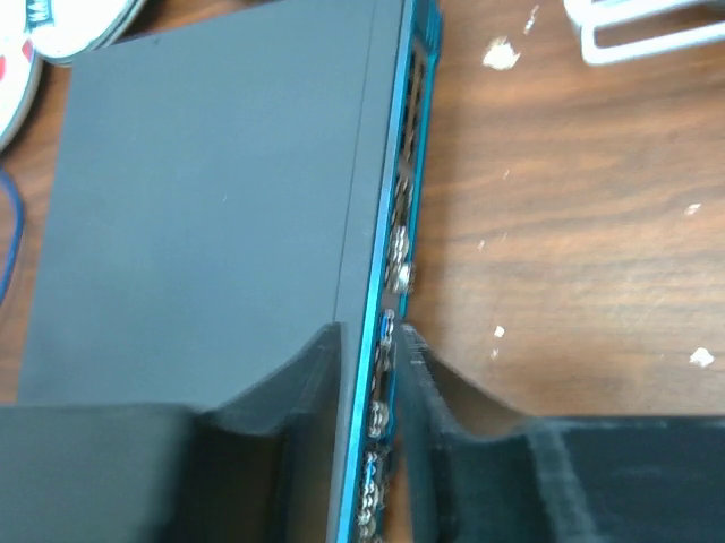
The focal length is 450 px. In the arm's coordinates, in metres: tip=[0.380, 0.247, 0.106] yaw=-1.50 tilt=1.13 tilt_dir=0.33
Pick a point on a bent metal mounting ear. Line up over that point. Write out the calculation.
Bent metal mounting ear: at (585, 19)
Where the gripper would land: (453, 342)
Error right in the image ≈ 0.075 m
Error up in the image ≈ 0.139 m
Image right, in the arm's axes = (cos(yaw), sin(yaw)) = (cos(-1.50), sin(-1.50)) = (0.071, -0.997)
Image up, in the arm's axes = (-sin(yaw), cos(yaw)) = (0.997, 0.071)
Move = error right × image right + error up × image up = 0.075 × (0.071, -0.997) + 0.139 × (0.997, 0.071) = (0.144, -0.065) m
Target = tip + move = (0.380, 0.247) + (0.144, -0.065) = (0.524, 0.182) m
Length of the move = √(0.144² + (-0.065)²) = 0.158 m
Lined up before the move (within 0.02 m)? 0.158 ≥ 0.02, so no
